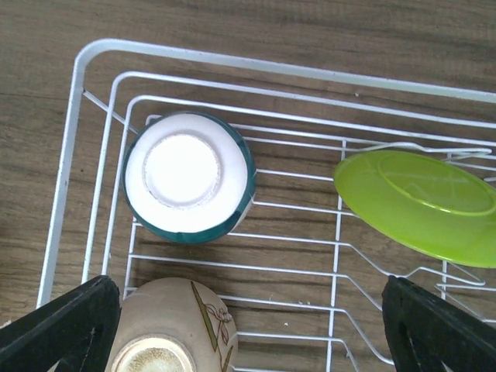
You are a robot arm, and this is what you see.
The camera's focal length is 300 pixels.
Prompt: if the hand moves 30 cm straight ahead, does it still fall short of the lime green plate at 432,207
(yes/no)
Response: No.

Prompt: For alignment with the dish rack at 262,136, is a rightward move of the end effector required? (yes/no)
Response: Yes.

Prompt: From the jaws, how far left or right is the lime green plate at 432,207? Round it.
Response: 12 cm to the right.

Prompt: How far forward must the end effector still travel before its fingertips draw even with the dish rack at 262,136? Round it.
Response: 23 cm.

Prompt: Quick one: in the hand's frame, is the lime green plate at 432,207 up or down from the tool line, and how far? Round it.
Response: 3 cm down.

